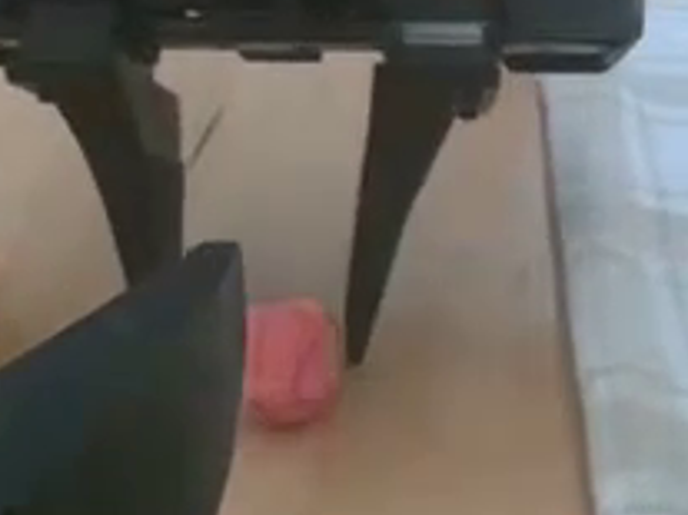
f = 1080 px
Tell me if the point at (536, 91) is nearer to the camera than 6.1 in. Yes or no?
no
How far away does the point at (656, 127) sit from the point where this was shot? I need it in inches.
13.5 in
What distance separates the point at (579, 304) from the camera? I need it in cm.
28.4 cm
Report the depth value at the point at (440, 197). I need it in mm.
331 mm
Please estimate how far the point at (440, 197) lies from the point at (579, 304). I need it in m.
0.065 m
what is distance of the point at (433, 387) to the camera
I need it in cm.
27.9 cm
